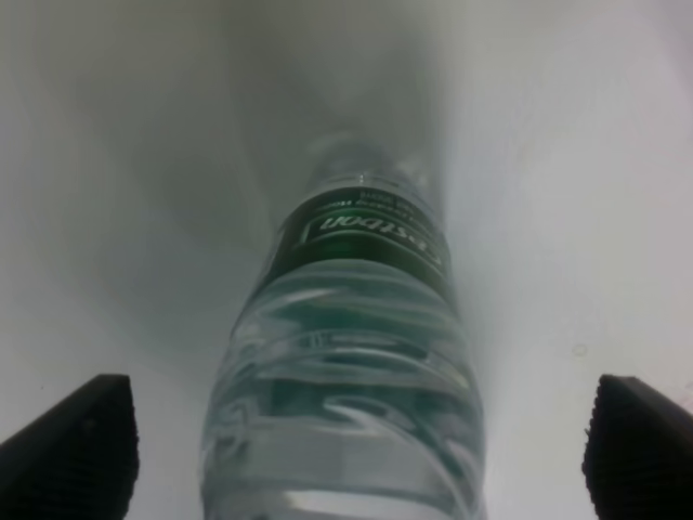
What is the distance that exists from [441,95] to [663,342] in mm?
124

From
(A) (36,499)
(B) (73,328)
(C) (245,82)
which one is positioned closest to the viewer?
(A) (36,499)

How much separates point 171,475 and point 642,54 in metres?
0.233

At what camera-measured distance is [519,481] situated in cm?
26.7

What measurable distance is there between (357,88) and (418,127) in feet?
0.077

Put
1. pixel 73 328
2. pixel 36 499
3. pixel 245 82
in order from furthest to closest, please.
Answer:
pixel 73 328 > pixel 245 82 > pixel 36 499

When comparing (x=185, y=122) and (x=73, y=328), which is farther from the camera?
(x=73, y=328)

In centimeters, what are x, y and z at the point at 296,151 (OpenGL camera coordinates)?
(-1.6, 3.8, -21.8)

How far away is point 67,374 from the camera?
0.833ft

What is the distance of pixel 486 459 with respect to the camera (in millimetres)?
263

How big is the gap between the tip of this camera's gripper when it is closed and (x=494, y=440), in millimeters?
156

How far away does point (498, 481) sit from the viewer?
267 mm

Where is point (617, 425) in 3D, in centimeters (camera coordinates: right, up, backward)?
(4.5, -2.7, -10.9)

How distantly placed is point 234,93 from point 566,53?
105 mm

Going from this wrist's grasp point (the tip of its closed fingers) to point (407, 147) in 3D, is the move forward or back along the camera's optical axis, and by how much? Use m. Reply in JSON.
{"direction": "forward", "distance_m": 0.097}

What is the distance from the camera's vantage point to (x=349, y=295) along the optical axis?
147mm

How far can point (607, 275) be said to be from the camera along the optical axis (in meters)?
0.233

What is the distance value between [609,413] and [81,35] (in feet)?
0.608

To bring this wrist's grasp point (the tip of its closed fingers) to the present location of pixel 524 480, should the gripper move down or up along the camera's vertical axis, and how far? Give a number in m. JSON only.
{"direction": "down", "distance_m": 0.057}

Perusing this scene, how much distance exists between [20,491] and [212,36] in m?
0.159

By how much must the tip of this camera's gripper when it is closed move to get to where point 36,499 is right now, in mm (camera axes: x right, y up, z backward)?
(-44, 1, 36)

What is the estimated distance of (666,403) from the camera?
10.7cm

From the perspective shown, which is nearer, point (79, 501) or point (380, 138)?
point (79, 501)

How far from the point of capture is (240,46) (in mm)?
206

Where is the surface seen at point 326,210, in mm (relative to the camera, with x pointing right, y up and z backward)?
(-5, 15, -182)

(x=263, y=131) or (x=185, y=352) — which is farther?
(x=185, y=352)

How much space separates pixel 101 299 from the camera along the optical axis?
0.241 meters
